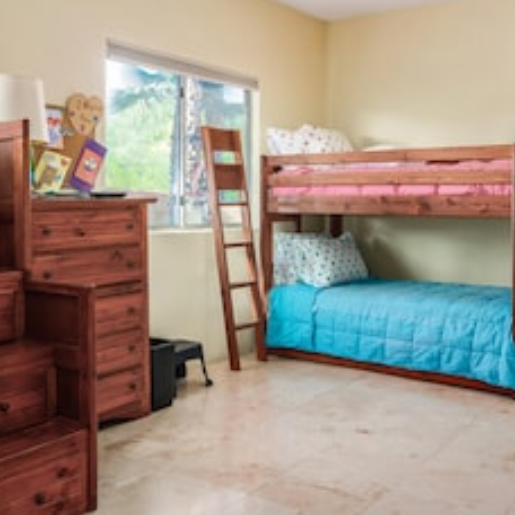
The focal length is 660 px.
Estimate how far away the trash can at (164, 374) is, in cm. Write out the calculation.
Opposite edges: (164, 339), (164, 408)
Actual size ≈ 39.2 cm
Apparent size = 408 - 339 = 69 px
Distance = focal length × actual size / apparent size = 660 × 39.2 / 69 = 375.0 cm
